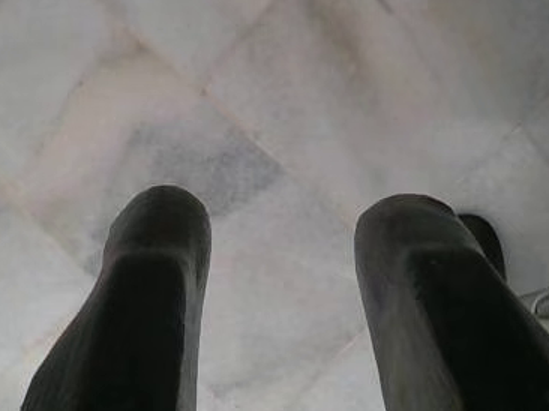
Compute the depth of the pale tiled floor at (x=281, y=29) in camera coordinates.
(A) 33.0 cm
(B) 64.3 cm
(B)
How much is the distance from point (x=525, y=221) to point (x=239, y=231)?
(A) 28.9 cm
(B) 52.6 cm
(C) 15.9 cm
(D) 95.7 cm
(A)
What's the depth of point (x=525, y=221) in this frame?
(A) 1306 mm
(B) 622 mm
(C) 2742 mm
(B)
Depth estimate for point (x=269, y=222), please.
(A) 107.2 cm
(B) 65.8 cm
(B)
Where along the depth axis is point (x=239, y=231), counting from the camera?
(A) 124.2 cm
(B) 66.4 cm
(B)
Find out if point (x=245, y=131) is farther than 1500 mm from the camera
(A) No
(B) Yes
(A)
